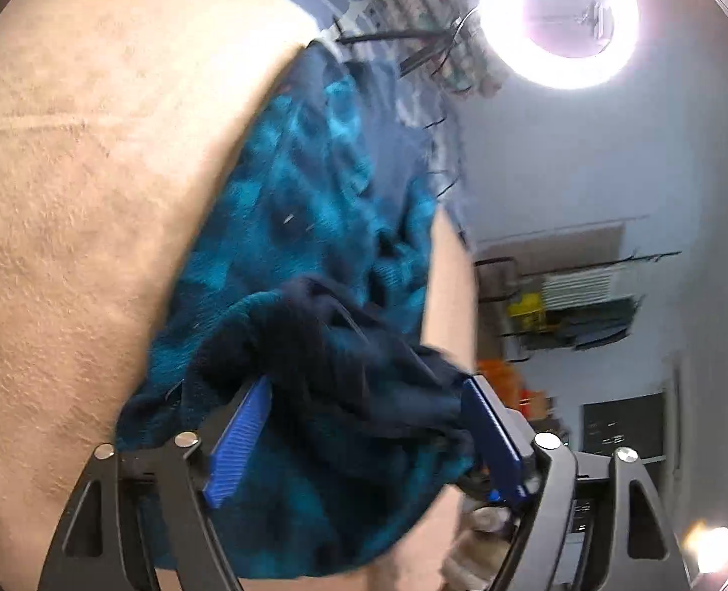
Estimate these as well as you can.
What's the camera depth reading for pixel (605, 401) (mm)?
2472
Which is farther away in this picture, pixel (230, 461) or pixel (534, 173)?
pixel (534, 173)
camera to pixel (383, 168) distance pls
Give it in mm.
306
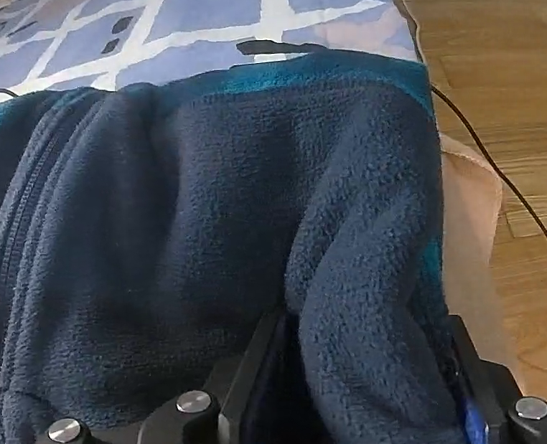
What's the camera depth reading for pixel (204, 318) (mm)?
128
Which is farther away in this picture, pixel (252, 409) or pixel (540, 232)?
pixel (540, 232)
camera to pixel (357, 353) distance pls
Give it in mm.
89
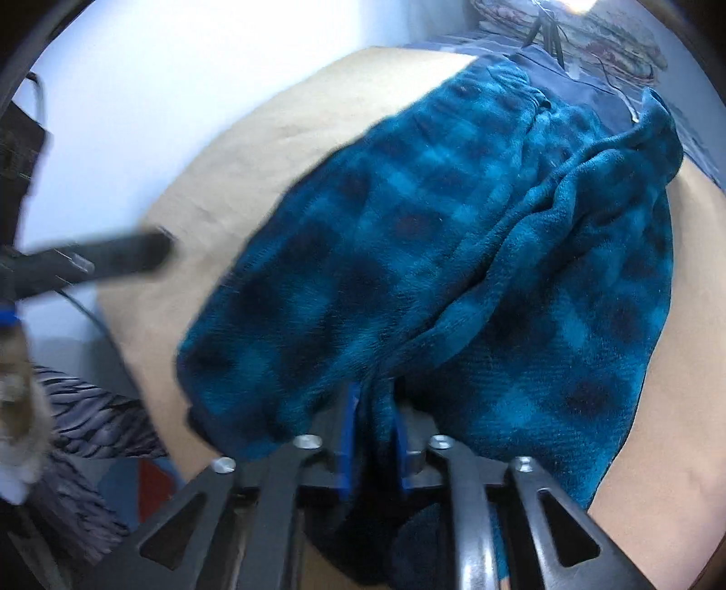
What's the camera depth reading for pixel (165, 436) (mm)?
177
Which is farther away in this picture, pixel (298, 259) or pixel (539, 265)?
pixel (298, 259)
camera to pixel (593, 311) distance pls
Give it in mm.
112
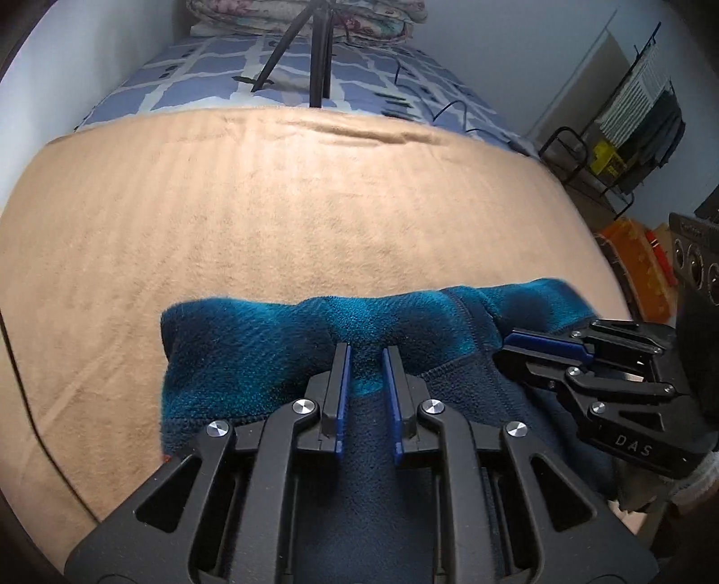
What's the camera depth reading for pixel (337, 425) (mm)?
73
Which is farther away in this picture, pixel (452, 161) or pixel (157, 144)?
pixel (452, 161)
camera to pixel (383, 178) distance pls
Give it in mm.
264
